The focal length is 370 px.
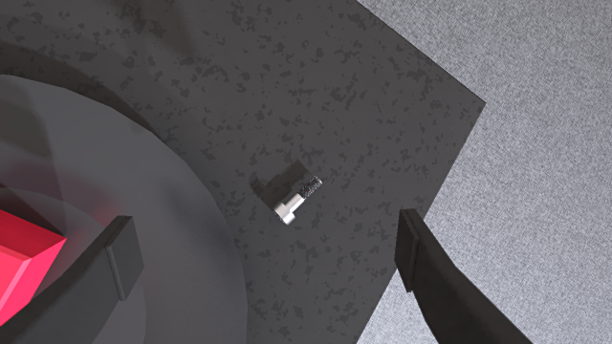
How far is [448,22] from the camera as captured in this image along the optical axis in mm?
1024

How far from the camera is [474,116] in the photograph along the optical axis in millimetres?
217

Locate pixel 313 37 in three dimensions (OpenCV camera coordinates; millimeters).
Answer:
(4, -68, 190)

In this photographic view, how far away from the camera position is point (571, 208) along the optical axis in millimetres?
1158

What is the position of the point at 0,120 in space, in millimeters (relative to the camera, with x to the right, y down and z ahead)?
(-119, -20, 146)

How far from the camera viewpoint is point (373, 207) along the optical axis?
0.20 metres

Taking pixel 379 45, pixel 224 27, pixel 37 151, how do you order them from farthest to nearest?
pixel 379 45 → pixel 224 27 → pixel 37 151

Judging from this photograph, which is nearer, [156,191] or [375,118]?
[156,191]

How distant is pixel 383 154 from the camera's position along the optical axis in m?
0.20

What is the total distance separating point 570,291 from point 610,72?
2.304 feet

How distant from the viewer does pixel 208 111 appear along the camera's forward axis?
0.583ft

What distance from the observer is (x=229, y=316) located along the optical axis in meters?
0.17

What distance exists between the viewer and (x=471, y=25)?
3.421 ft

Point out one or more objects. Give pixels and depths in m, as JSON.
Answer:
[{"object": "bolt", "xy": [295, 201], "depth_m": 0.182}]

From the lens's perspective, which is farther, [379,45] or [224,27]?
[379,45]

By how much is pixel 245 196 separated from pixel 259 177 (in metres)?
0.01

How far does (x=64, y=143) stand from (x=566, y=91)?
1348 mm
